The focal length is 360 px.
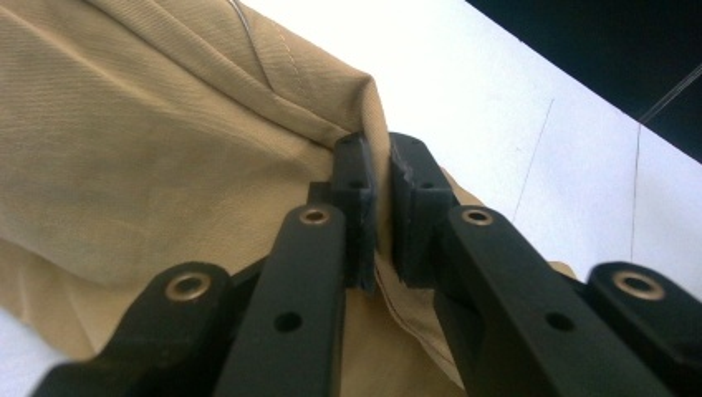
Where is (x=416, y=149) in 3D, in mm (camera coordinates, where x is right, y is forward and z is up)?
(20, 109, 15)

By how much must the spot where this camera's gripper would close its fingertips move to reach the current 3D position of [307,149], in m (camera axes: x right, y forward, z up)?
(-0.021, 0.028, 0.014)

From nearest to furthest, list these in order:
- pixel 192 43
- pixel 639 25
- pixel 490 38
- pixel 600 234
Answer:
pixel 192 43, pixel 600 234, pixel 490 38, pixel 639 25

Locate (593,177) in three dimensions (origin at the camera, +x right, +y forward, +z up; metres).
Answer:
(0.194, 0.286, 0.017)

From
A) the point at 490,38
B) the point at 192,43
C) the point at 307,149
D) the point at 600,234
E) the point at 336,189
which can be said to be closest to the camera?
the point at 336,189

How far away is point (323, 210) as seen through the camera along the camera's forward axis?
0.082m

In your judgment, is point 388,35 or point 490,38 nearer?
point 388,35

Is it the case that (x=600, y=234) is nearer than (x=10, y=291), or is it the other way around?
(x=10, y=291)

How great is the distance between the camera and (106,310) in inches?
4.95

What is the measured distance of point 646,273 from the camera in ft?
0.211

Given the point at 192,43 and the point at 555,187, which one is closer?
the point at 192,43

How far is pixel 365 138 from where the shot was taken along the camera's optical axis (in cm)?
12.1

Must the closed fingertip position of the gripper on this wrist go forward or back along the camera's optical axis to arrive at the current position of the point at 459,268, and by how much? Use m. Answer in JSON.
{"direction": "back", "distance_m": 0.035}

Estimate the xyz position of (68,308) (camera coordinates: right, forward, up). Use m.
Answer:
(-0.099, 0.125, -0.039)

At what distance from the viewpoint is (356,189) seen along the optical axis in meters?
0.089

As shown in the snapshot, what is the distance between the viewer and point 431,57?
0.294m

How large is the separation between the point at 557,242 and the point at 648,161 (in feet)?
0.578

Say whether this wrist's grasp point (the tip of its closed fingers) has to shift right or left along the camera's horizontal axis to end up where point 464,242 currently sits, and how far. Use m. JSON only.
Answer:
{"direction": "right", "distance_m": 0.018}

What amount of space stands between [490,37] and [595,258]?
225 mm

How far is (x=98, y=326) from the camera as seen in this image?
0.403ft

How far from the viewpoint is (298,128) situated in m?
0.132

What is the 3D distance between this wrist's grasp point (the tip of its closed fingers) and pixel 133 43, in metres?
0.089

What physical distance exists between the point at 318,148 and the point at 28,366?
0.400ft

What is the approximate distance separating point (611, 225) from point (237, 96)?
0.908 feet

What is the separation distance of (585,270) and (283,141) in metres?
0.214

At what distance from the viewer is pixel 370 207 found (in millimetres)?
91
